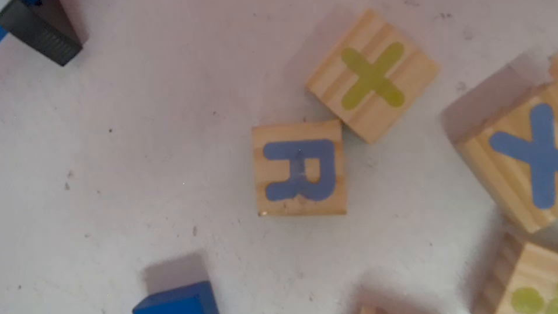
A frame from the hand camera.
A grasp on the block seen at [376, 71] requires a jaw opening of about 2.9 cm.
